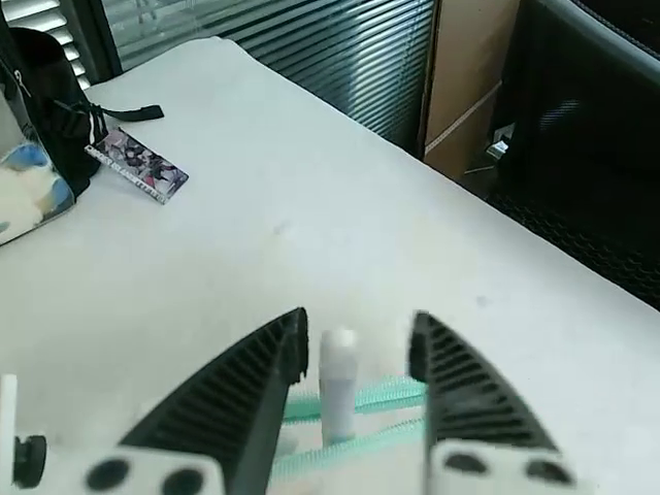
The printed card located at 139,166 or the point at 195,389, farther from camera?
printed card located at 139,166
I need to know which is nearer the camera, the black bag located at 41,93 or the point at 111,128.
black bag located at 41,93
depth of the point at 158,319
I need it in inches.
16.8
Could you estimate how far the point at 37,408 is from the camera? I need it in inches.
14.6
Pick the nearer of the point at 348,175 and the point at 385,464.
point at 385,464
Compute the depth of the point at 266,85 in camera coordinates. I need it in inches.
25.4
